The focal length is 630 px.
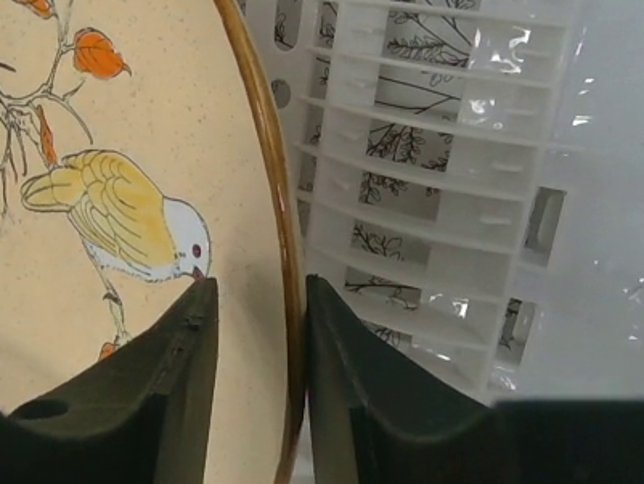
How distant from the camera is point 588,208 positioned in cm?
17.1

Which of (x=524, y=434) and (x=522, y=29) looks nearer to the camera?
(x=524, y=434)

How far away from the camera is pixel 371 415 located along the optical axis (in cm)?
7.1

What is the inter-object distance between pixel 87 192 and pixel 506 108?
121mm

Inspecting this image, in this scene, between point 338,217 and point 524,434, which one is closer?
point 524,434

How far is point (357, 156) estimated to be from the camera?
188mm

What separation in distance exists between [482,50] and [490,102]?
1.4 cm

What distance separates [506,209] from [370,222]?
3.9 centimetres

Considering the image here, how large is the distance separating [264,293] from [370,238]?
0.195ft

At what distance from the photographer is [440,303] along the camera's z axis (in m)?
0.19

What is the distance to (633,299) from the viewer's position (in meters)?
0.17

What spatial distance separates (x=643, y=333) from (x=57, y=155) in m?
0.17

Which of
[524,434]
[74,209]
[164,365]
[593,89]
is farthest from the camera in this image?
[74,209]

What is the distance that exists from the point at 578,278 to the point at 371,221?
0.06 meters

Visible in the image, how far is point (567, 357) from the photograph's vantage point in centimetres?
18.3

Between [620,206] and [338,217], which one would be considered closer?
[620,206]

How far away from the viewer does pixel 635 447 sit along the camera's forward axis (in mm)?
34

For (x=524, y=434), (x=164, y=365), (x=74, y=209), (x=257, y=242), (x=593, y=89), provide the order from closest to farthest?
(x=524, y=434)
(x=164, y=365)
(x=257, y=242)
(x=593, y=89)
(x=74, y=209)

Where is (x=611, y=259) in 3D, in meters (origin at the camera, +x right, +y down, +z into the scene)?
(0.075, 0.004, 0.173)

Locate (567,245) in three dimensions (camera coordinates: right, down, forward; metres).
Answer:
(0.065, 0.001, 0.175)

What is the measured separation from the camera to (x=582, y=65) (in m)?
0.16

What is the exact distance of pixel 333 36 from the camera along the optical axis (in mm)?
181

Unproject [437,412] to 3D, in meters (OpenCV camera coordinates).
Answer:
(0.013, 0.019, 0.074)
